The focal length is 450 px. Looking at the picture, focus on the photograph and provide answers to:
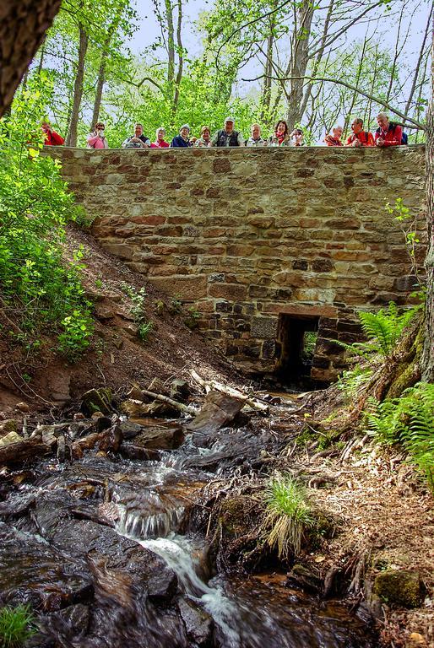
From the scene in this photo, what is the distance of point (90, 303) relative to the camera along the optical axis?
5766 mm

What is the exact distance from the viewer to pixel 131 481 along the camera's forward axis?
367 cm

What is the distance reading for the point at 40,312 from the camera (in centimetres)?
542

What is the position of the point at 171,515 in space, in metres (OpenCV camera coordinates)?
(-0.32, 1.37, 3.24)

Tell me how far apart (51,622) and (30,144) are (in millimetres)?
5229

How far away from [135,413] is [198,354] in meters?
2.43

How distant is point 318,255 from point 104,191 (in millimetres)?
4221

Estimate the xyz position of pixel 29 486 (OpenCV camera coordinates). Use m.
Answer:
(-1.42, 1.23, 3.42)

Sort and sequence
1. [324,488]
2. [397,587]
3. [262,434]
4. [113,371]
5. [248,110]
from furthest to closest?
[248,110], [113,371], [262,434], [324,488], [397,587]

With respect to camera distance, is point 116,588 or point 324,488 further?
point 324,488

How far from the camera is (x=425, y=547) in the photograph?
2.53 metres

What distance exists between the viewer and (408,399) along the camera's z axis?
330 centimetres

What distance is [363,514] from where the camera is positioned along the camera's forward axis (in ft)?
9.64

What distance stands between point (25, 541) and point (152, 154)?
712cm

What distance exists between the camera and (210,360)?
757cm

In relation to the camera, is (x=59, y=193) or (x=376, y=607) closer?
(x=376, y=607)

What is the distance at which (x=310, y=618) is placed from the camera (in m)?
2.43

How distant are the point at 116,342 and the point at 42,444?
2.56 m

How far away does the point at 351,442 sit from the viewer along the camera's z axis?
3.93m

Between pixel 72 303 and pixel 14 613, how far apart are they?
14.0ft

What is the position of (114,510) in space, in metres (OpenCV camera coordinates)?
(-0.73, 1.33, 3.22)

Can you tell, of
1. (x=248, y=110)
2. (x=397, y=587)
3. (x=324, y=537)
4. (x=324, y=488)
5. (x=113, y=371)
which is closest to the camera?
(x=397, y=587)

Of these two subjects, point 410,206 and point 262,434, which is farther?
point 410,206
